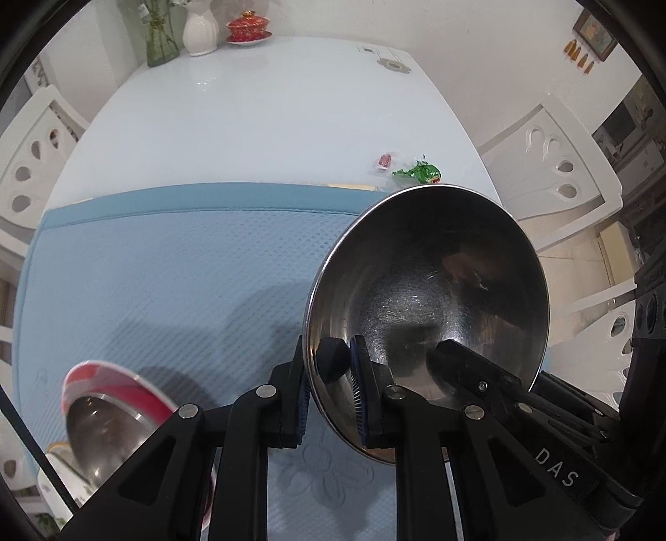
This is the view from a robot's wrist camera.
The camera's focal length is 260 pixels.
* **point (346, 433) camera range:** 3.6 inches.
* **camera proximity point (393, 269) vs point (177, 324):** Point (393, 269).
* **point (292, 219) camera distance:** 8.6 inches.
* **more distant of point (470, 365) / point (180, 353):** Point (180, 353).
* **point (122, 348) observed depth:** 6.3 inches.
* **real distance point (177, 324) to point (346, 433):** 6.1 inches.
